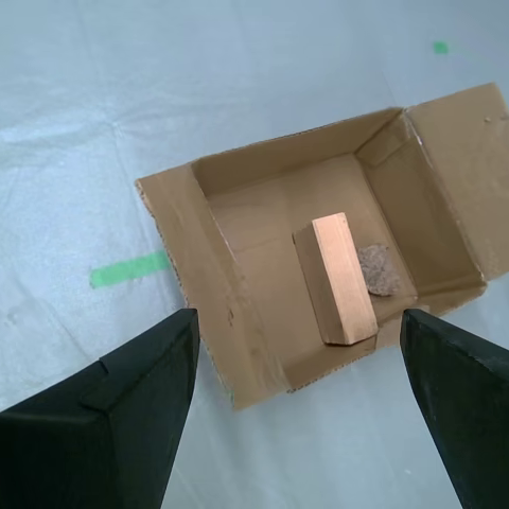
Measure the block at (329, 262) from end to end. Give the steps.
Actual size ≈ 12.1 cm
Edges: (317, 219), (353, 343)
Apparent size = √((353 − 317)² + (343 − 219)²) = 129 px
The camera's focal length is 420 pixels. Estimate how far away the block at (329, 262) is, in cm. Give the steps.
Depth = focal length × actual size ÷ apparent size = 420 × 12.1 ÷ 129 = 39.4 cm
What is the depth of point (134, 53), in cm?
45.6
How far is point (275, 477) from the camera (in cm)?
39.4
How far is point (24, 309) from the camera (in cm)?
36.3
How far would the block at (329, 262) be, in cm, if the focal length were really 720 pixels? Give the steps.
Depth = focal length × actual size ÷ apparent size = 720 × 12.1 ÷ 129 = 67.5 cm
